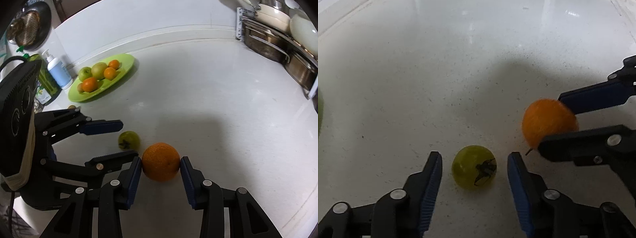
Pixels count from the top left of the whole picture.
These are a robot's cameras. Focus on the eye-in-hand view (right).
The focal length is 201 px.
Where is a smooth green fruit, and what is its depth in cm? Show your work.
Position in the image: (474, 167)
Opposite edges: (451, 167), (496, 167)
Span in pixels = 496 - 451 = 45 px
Actual span ~ 2.8 cm
Distance = focal length * actual span / span in pixels = 201 * 2.8 / 45 = 12.5 cm
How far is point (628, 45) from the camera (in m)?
0.248
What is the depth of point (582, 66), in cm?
21.1
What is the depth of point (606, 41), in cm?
25.0
